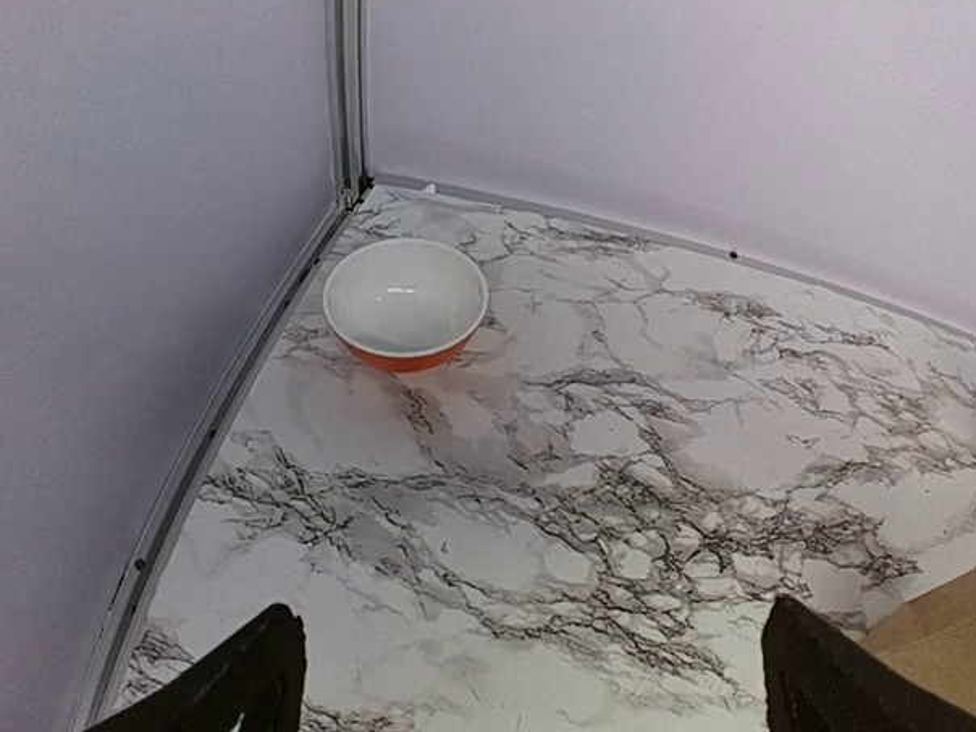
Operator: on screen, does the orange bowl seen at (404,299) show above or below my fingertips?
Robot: above
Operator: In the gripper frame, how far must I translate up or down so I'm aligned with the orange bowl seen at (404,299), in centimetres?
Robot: down by 4.7 centimeters
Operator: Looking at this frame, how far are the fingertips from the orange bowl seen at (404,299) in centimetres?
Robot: 34.8 centimeters
